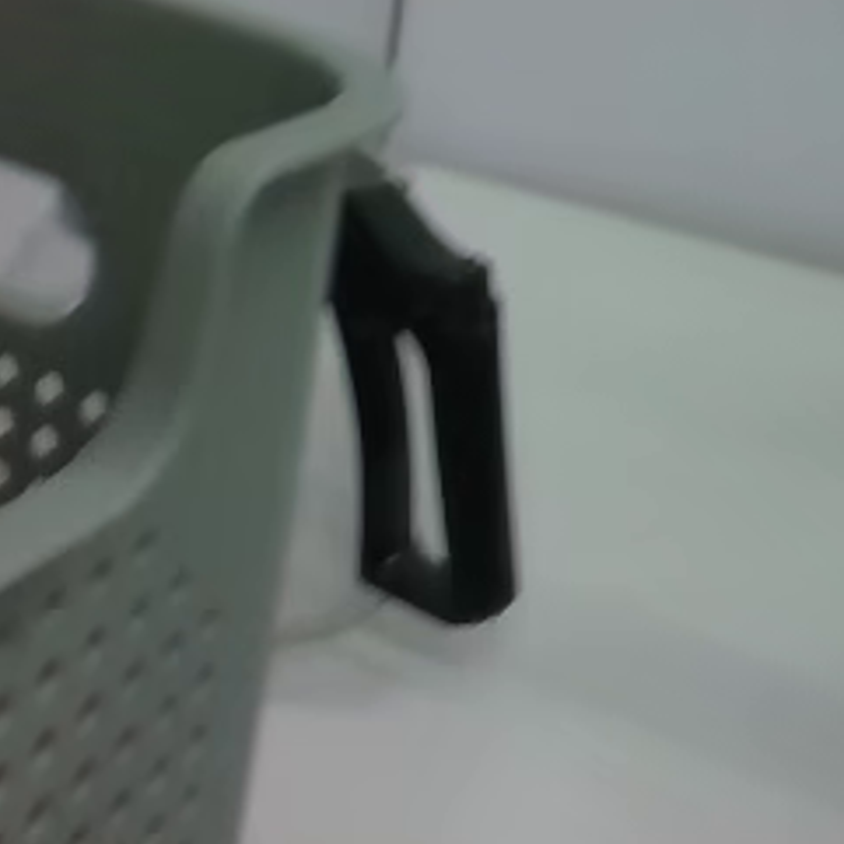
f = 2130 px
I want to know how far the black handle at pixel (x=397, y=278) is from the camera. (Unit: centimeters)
48.6
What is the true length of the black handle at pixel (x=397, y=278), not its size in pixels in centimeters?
10.3
